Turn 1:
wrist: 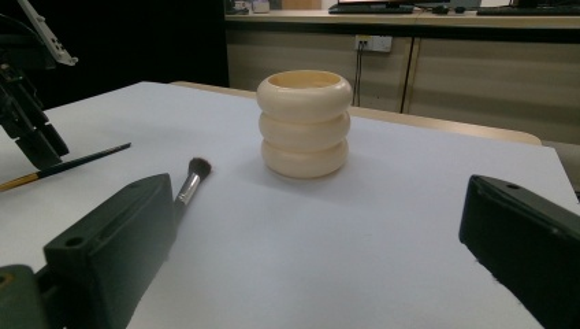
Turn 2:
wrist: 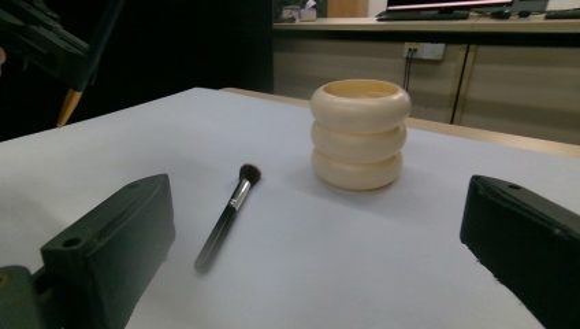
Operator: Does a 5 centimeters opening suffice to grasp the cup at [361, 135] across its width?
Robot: no
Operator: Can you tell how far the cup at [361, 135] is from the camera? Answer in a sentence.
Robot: The camera is 28.7 centimeters from the cup at [361, 135].
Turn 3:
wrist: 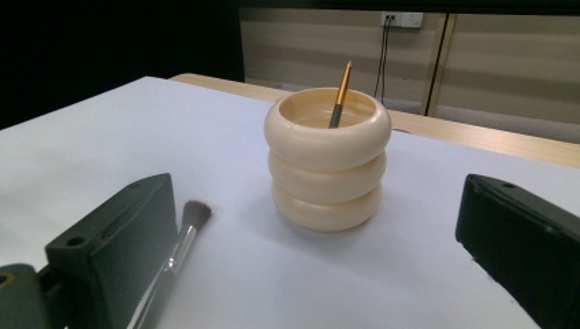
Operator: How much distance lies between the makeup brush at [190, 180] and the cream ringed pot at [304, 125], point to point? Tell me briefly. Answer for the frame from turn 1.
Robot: About 13.2 centimeters, straight-line.
